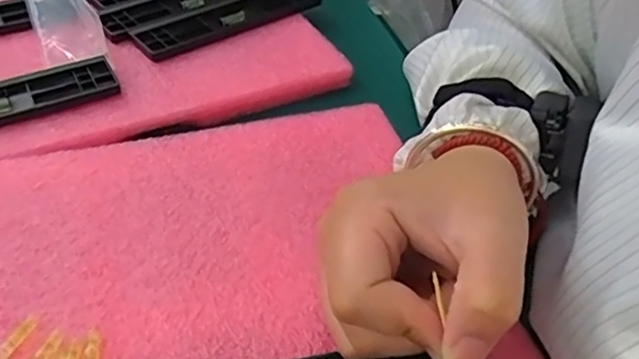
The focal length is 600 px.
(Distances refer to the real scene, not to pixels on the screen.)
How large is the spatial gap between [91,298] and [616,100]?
0.840ft

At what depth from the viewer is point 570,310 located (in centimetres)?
24.4

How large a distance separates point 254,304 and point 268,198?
0.236 feet

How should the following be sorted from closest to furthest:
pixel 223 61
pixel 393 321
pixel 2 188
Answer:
pixel 393 321 → pixel 2 188 → pixel 223 61

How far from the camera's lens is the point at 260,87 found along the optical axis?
1.387 ft

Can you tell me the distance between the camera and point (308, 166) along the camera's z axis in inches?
14.23

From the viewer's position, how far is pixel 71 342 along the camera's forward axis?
0.262 meters

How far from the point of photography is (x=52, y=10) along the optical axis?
0.464m

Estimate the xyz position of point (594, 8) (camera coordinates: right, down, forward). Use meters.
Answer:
(0.153, -0.096, 0.344)

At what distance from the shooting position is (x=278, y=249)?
0.314 metres

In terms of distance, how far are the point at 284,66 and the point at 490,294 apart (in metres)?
0.276

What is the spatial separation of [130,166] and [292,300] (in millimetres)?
135

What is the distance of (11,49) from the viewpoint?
44.2 centimetres

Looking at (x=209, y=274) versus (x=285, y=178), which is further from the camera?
(x=285, y=178)

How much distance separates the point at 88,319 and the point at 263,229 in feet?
0.325

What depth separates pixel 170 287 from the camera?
0.291 meters

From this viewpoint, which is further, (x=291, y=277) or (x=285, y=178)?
(x=285, y=178)

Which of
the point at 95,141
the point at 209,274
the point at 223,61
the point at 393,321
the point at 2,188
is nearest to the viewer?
the point at 393,321

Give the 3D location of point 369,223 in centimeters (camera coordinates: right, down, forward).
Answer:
(1.8, 1.6, 22.8)

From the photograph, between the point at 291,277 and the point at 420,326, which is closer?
the point at 420,326

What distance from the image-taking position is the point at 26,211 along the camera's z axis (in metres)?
0.319

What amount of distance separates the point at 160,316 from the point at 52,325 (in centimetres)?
4.9

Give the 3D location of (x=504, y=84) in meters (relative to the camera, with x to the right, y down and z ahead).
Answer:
(0.102, -0.053, 0.337)
